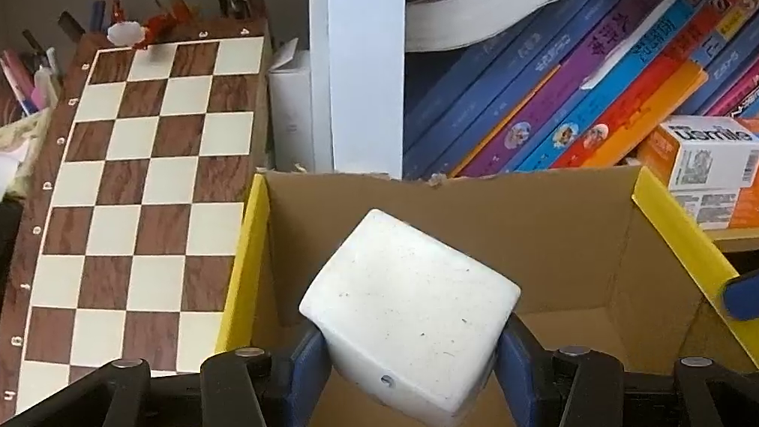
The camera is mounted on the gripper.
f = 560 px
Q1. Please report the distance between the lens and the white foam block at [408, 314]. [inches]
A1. Roughly 5.4 inches.

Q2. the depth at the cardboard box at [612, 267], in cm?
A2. Roughly 36.8 centimeters.

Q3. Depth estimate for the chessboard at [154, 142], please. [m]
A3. Roughly 0.308 meters.

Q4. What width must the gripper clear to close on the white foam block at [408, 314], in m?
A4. Roughly 0.050 meters.

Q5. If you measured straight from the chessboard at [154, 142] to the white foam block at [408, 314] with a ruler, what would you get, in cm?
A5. Roughly 23.8 centimeters.

